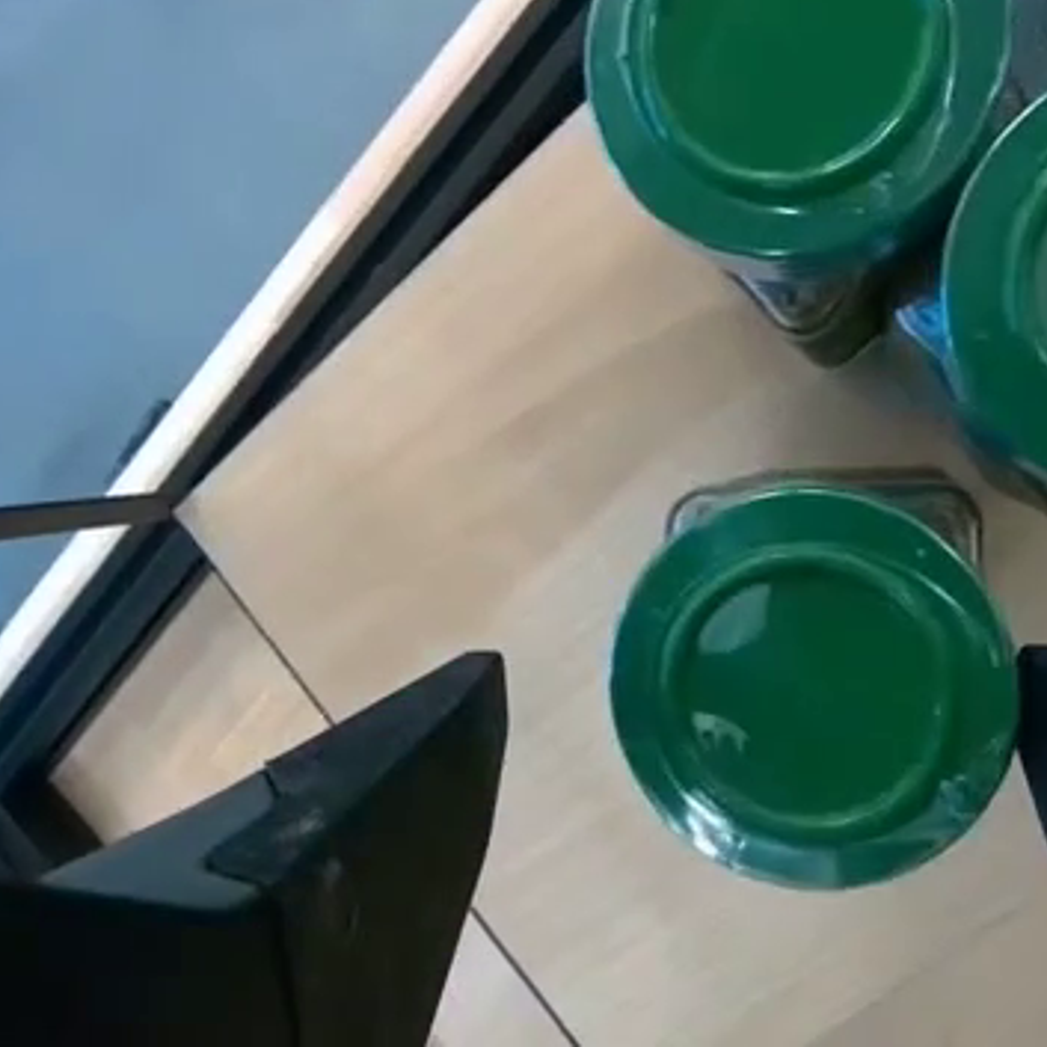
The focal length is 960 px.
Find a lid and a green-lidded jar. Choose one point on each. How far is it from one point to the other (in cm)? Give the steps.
Lid: at (811, 671), depth: about 9.7 cm
Green-lidded jar: at (790, 96), depth: about 9.6 cm
Offset across the image: about 5.8 cm
Depth offset = 9.7 - 9.6 = 0.1 cm
Distance = sqrt(offset across the image^2 + depth offset^2) = sqrt(5.8^2 + 0.1^2) = 5.8 cm
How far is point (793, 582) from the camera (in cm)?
9.8
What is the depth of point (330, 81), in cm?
106.3
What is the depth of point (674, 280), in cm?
20.8
